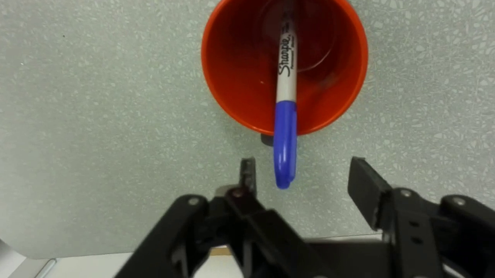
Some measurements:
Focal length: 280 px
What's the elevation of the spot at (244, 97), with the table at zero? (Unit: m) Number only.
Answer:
0.067
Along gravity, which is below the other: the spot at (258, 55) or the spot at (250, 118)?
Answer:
spot at (258, 55)
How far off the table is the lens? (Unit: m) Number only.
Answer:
0.230
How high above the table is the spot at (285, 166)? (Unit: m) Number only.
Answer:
0.112
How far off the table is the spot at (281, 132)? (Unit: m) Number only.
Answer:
0.098
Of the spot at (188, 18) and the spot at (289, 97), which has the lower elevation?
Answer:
spot at (188, 18)
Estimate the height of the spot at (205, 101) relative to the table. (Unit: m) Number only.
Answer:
0.000
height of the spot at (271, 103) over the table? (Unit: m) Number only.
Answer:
0.058
